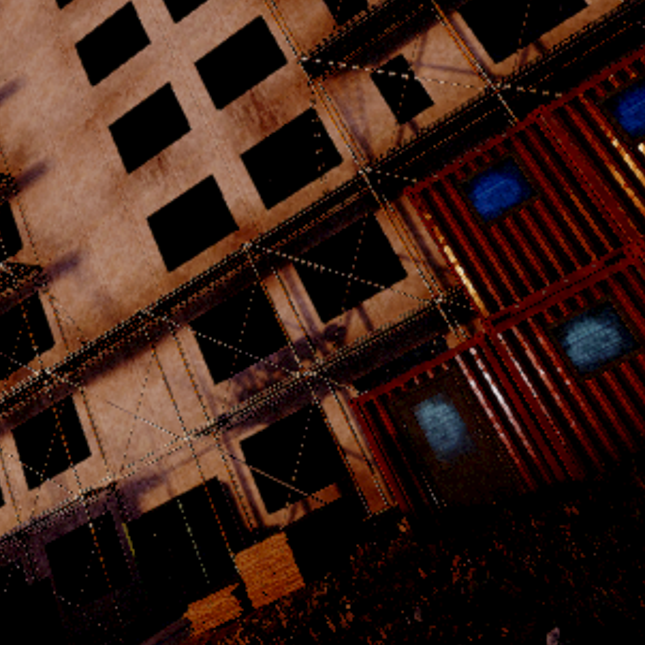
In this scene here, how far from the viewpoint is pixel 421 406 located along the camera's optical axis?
11415mm

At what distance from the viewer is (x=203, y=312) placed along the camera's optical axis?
21824mm

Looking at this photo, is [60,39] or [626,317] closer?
[626,317]

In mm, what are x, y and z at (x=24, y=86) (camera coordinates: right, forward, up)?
(-11797, 24955, 9298)

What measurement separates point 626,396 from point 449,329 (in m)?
8.91

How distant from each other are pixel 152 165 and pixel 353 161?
7258mm

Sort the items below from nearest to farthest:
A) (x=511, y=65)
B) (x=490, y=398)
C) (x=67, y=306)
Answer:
(x=490, y=398) → (x=511, y=65) → (x=67, y=306)

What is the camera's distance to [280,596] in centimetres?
1386

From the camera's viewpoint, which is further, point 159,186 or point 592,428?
point 159,186

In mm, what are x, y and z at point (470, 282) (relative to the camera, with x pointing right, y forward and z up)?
(2327, 11198, 700)

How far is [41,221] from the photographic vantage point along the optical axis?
956 inches

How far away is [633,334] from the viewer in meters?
10.4

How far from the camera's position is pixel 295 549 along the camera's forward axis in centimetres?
1401

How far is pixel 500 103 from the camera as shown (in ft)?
60.2

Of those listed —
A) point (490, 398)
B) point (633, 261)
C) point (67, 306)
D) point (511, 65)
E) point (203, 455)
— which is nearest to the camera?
point (633, 261)

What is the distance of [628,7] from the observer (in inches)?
648

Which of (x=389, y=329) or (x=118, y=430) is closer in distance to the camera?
(x=389, y=329)

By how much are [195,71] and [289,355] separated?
10.3 m

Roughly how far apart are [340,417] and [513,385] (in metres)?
9.67

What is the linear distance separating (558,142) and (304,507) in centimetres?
1321

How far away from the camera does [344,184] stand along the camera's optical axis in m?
18.7

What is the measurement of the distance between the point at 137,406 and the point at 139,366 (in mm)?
1284

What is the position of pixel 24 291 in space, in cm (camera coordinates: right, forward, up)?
(-1097, 2436, 118)
